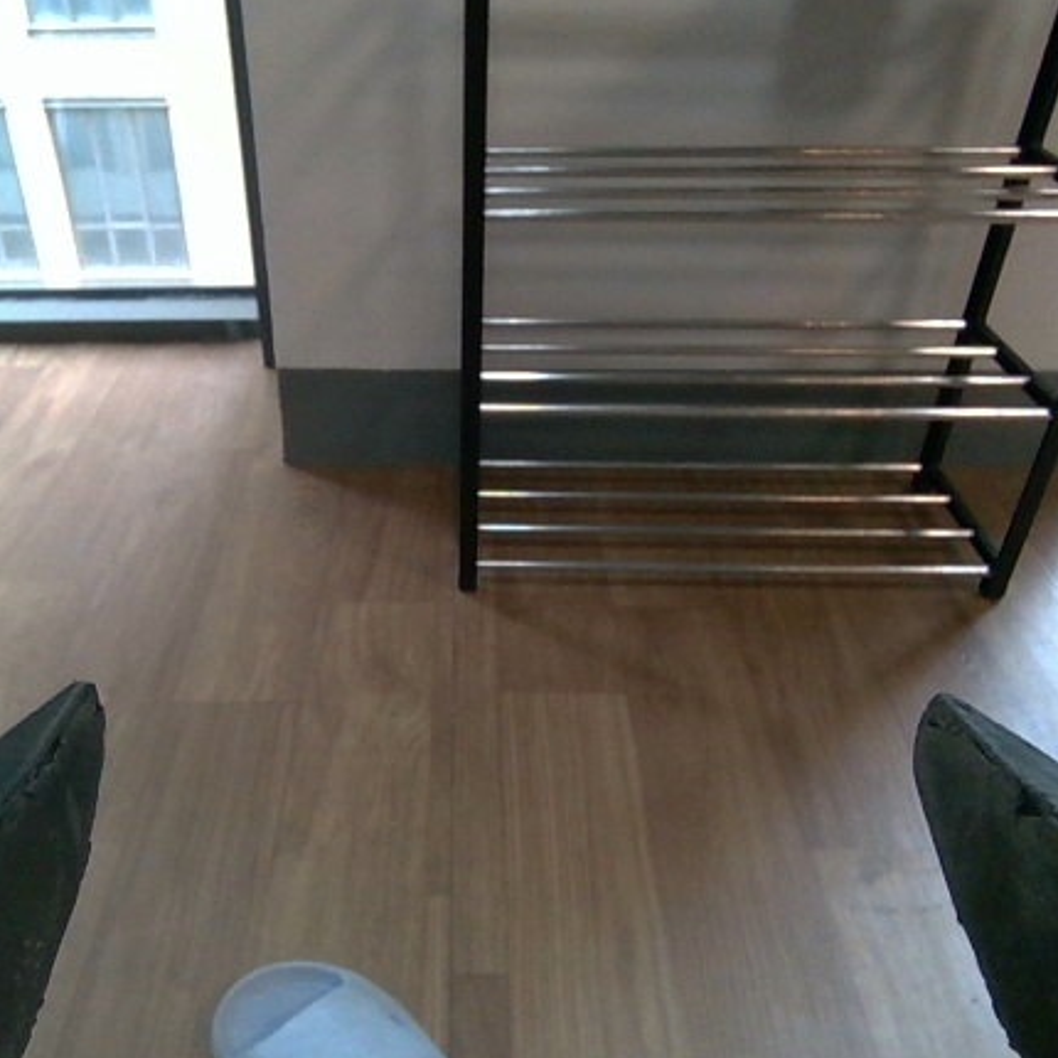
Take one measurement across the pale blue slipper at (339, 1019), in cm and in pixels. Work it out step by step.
Actual span: about 12.0 cm
Edges: (212, 1019), (412, 1019)
Apparent span = 412 - 212 = 200 px
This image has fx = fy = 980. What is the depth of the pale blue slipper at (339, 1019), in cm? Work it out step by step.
Distance = focal length * actual span / apparent span = 980 * 12.0 / 200 = 58.8 cm
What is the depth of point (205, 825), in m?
0.723
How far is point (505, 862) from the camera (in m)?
0.695
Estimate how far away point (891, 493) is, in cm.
110.8
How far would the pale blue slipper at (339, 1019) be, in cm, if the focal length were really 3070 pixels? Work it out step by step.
Distance = focal length * actual span / apparent span = 3070 * 12.0 / 200 = 184.2 cm
